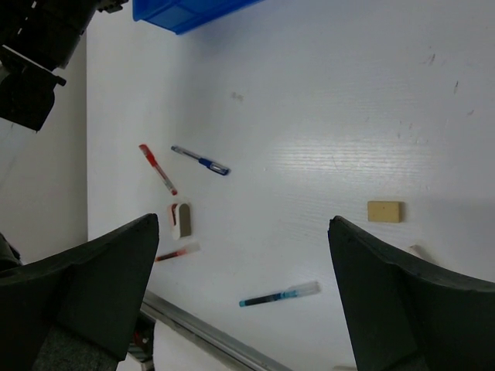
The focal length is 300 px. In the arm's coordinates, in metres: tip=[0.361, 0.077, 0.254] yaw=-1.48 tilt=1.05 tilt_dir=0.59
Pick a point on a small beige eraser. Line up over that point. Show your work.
Small beige eraser: pixel (382, 212)
Where the gripper would land: (386, 200)
Error right in the picture ≈ -0.004 m
Error up in the picture ≈ -0.012 m
Picture right, in the arm's axes = (cos(yaw), sin(yaw)) = (cos(-1.48), sin(-1.48)) = (0.091, -0.996)
Picture up, in the arm's axes = (-sin(yaw), cos(yaw)) = (0.996, 0.091)
Move = error right × picture right + error up × picture up = -0.004 × (0.091, -0.996) + (-0.012) × (0.996, 0.091) = (-0.012, 0.003) m
Goal = tip + move = (0.361, 0.077) + (-0.012, 0.003) = (0.349, 0.080) m
Length of the move = √((-0.012)² + 0.003²) = 0.012 m
Already lined up (within 0.02 m)? 0.012 < 0.02, so yes
